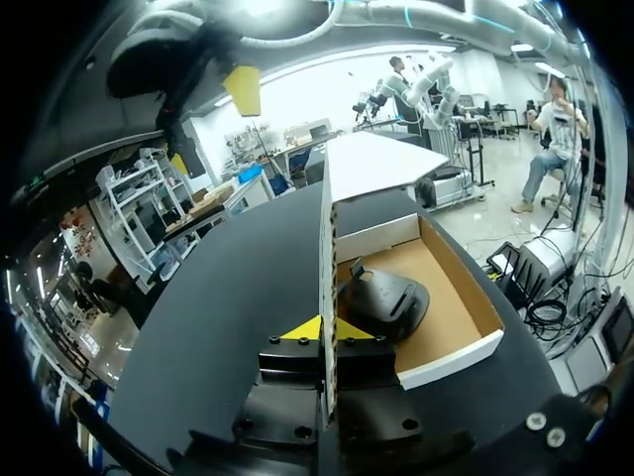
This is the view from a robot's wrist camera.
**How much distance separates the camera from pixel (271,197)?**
7.5 feet

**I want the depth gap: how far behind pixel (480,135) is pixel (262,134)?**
8.7 feet

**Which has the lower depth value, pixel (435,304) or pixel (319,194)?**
Pixel (435,304)

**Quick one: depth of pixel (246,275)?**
1.3 feet

